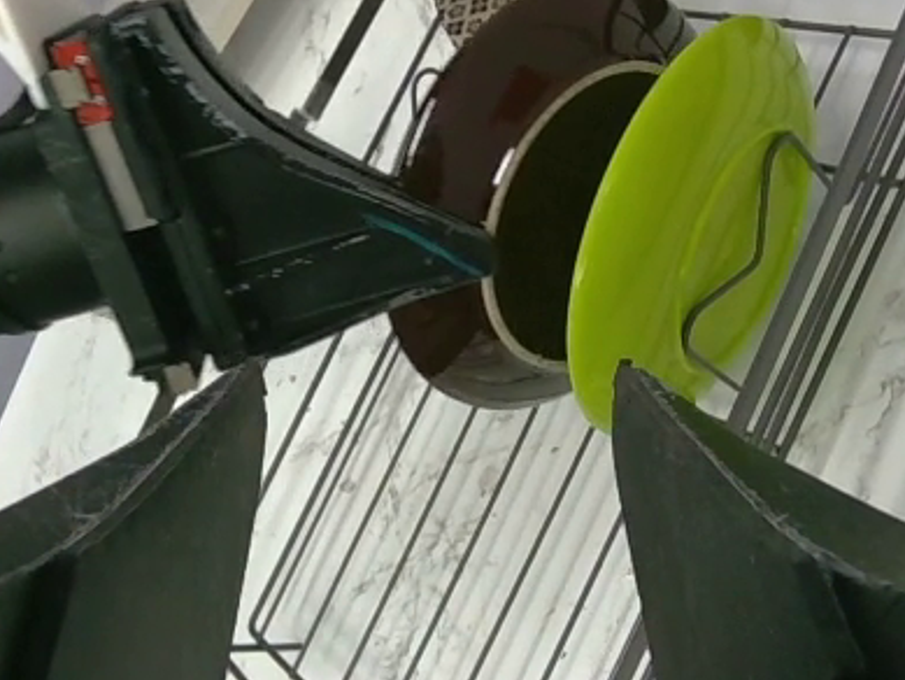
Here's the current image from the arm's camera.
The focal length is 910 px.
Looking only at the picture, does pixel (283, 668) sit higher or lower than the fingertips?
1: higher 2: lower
2

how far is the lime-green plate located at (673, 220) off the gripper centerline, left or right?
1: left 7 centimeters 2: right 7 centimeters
2

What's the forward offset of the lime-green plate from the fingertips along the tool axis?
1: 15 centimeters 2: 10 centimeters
2

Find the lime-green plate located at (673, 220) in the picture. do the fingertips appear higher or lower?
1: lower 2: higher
1

